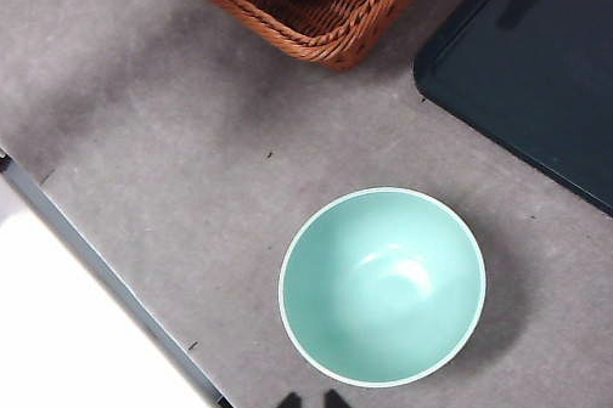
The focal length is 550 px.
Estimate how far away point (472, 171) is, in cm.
37.6
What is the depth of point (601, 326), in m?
0.324
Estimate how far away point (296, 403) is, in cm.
11.9
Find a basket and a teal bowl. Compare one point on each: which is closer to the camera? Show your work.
Basket: pixel (304, 20), depth ≈ 44.5 cm
Teal bowl: pixel (382, 283), depth ≈ 37.1 cm
Depths: 37.1 < 44.5
Closer: teal bowl
